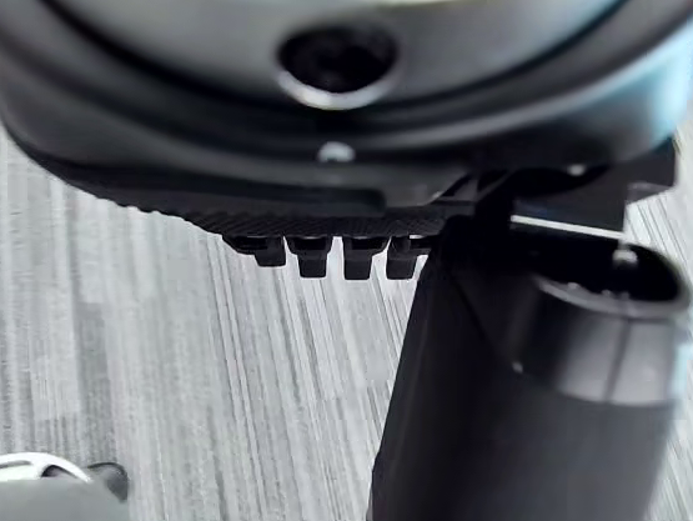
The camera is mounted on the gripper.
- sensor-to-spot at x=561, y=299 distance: 4 centimetres
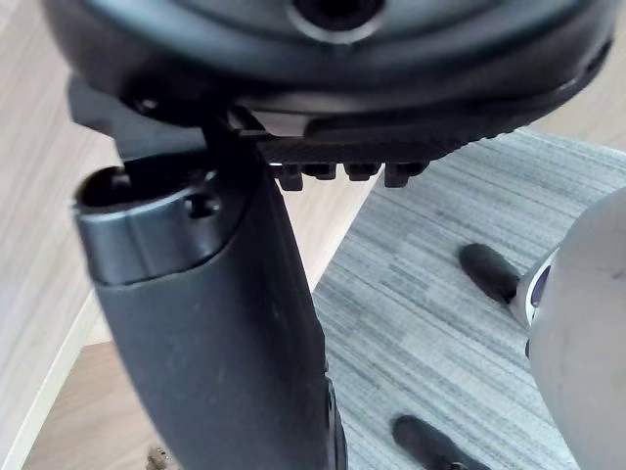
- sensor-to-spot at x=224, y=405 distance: 6 centimetres
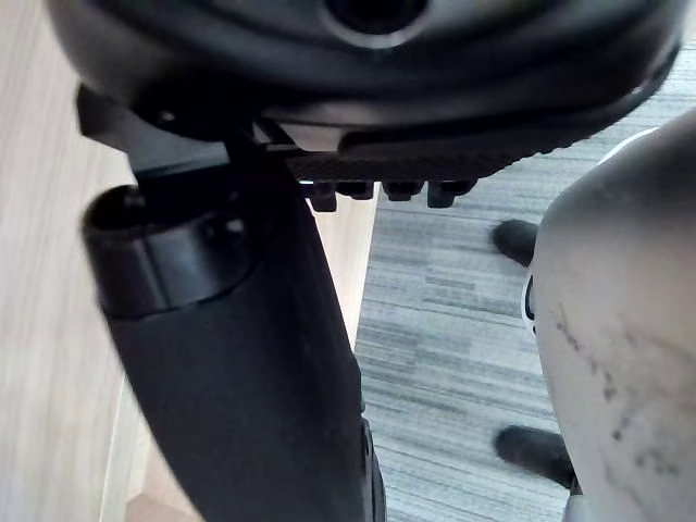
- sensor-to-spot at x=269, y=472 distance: 6 centimetres
